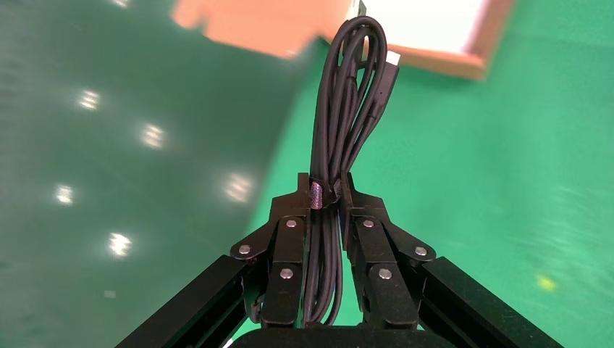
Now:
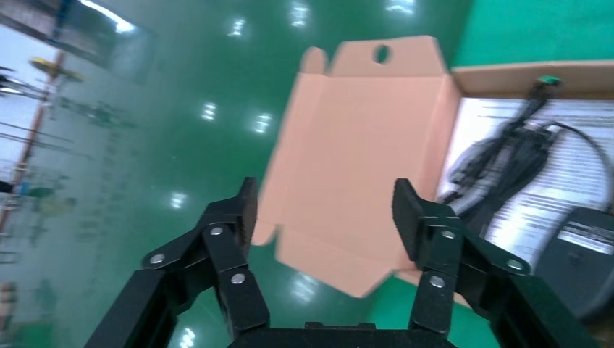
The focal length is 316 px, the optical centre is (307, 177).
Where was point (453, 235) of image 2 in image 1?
on the gripper
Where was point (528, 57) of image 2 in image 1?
out of view
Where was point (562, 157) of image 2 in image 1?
out of view
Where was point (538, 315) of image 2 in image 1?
on the gripper
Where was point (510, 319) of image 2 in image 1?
on the gripper
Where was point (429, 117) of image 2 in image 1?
out of view
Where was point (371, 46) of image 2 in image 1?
out of view
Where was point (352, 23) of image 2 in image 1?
out of view
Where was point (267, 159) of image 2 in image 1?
out of view
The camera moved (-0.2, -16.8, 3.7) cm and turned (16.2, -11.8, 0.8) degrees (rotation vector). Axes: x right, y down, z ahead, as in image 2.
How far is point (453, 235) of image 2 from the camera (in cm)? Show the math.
Match in image 1: it moves with the camera, so can't triangulate
Estimated depth: about 11.7 cm
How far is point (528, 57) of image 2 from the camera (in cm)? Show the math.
Match in image 1: out of view, so can't triangulate
Estimated depth: about 34.3 cm
